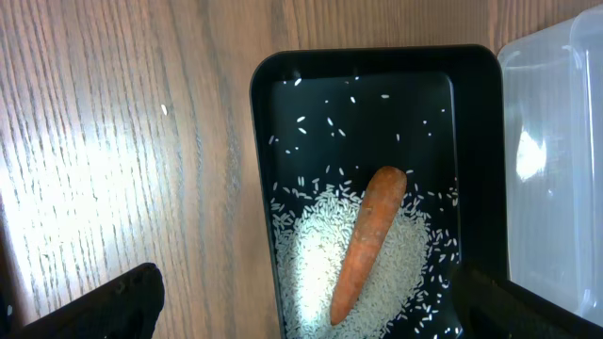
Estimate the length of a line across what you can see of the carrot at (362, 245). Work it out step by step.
Real size ≈ 2.1 cm
Edge pixels: (350, 241), (378, 251)
Size in pixels = √((378 − 350)² + (251 − 241)²) = 30 px
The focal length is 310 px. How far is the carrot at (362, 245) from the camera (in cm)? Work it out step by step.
Distance = focal length × real size / size in pixels = 310 × 2.1 / 30 = 21.7 cm
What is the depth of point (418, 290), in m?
0.270
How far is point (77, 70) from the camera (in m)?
0.193
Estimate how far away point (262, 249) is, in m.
0.233
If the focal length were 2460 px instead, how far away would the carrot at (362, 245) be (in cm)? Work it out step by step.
Distance = focal length × real size / size in pixels = 2460 × 2.1 / 30 = 172.2 cm
